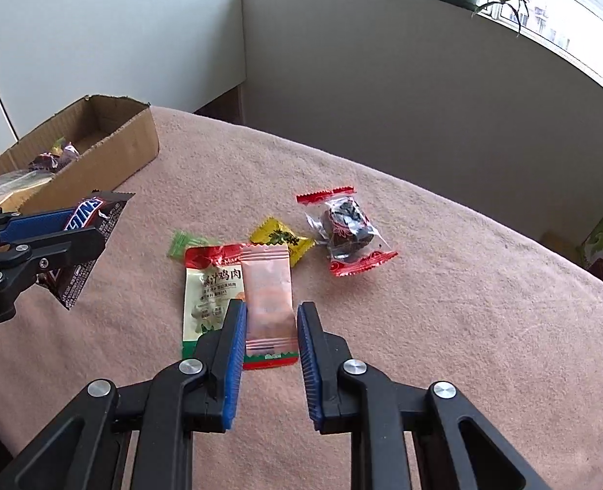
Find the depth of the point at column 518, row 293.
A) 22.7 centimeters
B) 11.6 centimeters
A
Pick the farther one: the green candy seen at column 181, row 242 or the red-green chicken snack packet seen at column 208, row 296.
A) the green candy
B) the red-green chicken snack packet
A
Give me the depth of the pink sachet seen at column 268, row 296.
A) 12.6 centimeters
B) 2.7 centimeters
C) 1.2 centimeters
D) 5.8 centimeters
A
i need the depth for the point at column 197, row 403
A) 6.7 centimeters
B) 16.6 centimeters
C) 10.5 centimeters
A
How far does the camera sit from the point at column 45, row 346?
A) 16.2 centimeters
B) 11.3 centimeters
A
